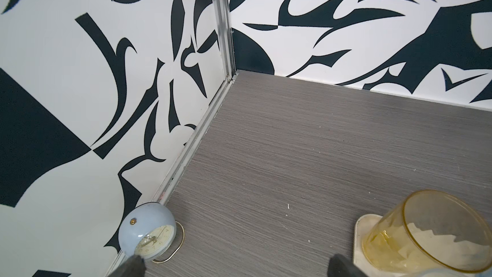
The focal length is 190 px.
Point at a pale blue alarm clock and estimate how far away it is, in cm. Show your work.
Location: (148, 226)
Endpoints: (128, 213), (165, 250)
Span in pixels = sqrt((165 - 128)**2 + (250 - 213)**2) = 52 px
True span ~ 8.5 cm
Distance = focal length * true span / span in pixels = 190 * 8.5 / 52 = 31.1 cm
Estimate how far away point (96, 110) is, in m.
0.294
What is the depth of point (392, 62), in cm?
46.5
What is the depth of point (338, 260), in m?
0.092
